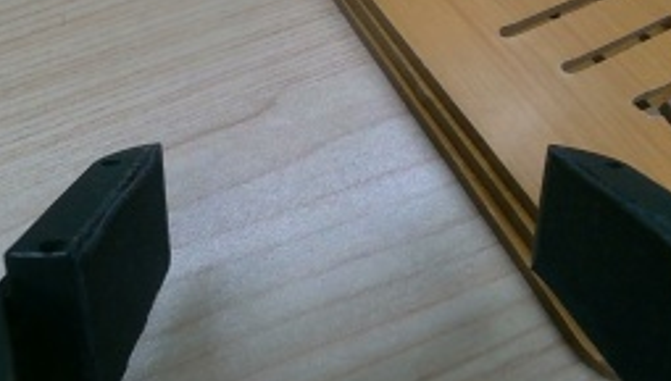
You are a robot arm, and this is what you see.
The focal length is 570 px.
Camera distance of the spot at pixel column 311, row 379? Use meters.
The spot at pixel column 311, row 379 sits about 0.109 meters away.
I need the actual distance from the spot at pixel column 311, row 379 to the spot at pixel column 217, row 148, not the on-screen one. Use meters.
Close to 0.054 meters.
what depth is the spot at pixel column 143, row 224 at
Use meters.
It's roughly 0.082 meters from the lens.
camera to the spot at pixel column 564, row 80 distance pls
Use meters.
0.135 meters or so.
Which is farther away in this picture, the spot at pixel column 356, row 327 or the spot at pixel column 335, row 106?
My answer is the spot at pixel column 335, row 106.
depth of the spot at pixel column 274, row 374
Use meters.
Estimated at 0.109 meters.
